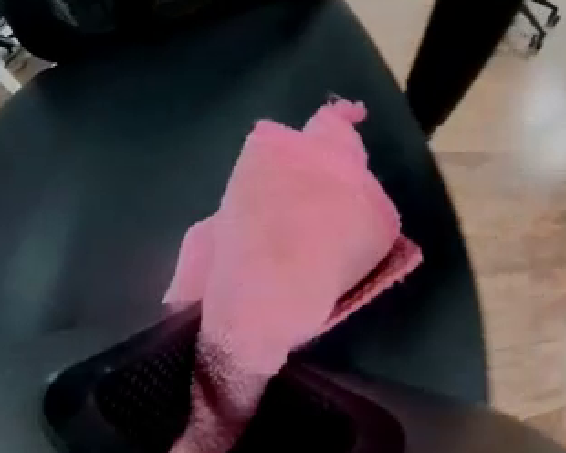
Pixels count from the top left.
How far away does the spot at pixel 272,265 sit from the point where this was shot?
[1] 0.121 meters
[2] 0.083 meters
[2] 0.083 meters

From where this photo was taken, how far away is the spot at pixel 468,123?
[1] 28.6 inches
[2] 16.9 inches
[1] 28.6 inches

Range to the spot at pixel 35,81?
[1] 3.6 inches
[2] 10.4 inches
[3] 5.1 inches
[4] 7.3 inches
[2] 10.4 inches

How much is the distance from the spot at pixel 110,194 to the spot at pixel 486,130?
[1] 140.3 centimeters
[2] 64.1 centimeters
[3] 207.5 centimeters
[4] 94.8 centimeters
[4] 94.8 centimeters

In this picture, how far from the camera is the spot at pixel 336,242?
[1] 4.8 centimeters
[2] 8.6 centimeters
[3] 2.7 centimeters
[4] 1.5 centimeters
[2] 8.6 centimeters

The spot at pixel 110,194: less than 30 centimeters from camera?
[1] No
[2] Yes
[2] Yes

